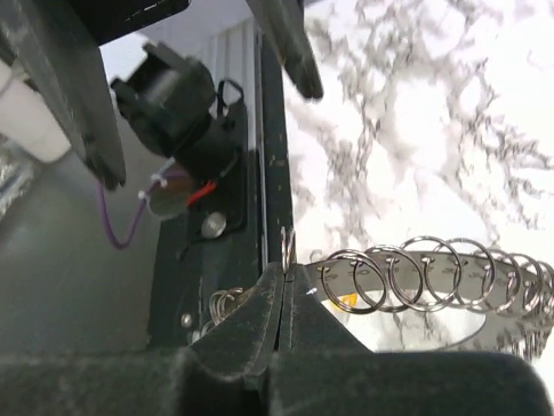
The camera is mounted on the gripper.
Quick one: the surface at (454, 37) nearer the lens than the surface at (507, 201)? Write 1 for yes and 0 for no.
0
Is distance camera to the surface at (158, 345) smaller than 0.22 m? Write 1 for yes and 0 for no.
0
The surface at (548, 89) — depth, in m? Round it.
0.38 m.
